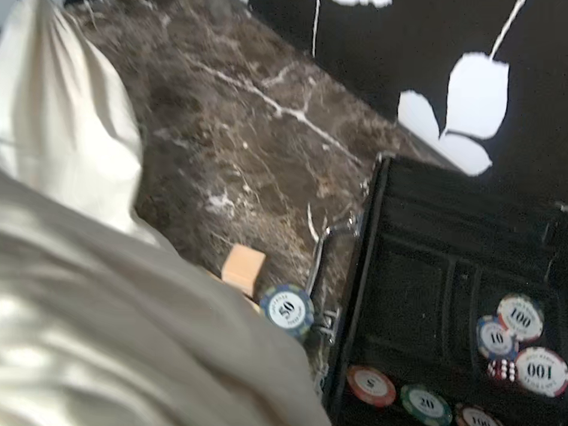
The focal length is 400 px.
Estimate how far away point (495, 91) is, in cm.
43.7
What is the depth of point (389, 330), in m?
0.346
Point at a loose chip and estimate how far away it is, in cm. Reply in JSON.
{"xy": [288, 307], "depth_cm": 29.0}
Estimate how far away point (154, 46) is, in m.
0.546
